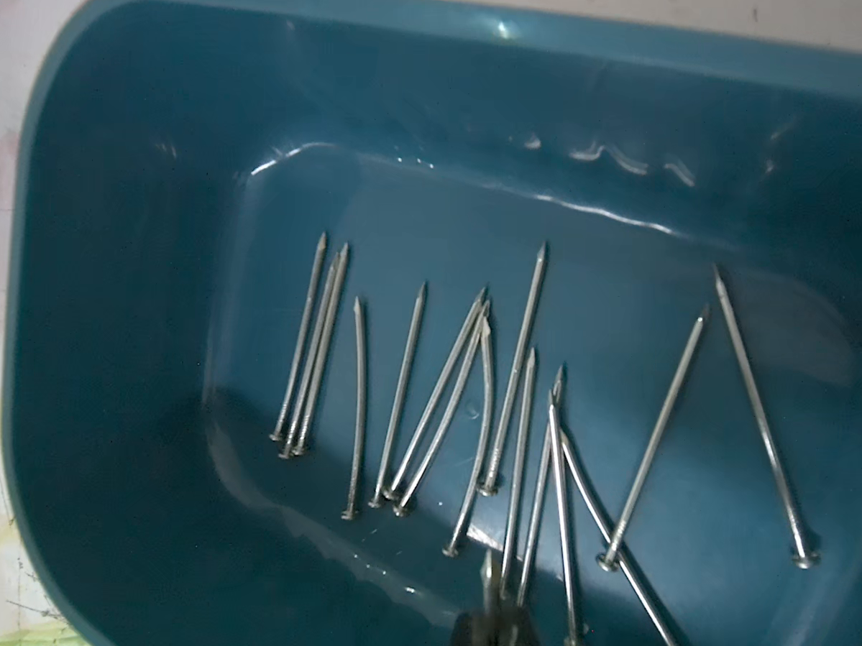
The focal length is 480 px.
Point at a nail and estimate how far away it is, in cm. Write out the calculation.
Location: (692, 344)
Edges: (604, 569), (700, 311)
Size in the image = sqrt((700 - 604)^2 + (569 - 311)^2) = 275 px
Real size ≈ 7.3 cm
Distance from the camera = focal length * real size / size in the image = 480 * 7.3 / 275 = 12.7 cm
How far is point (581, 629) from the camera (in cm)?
14.8
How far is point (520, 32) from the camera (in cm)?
7.7
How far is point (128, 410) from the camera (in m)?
0.170
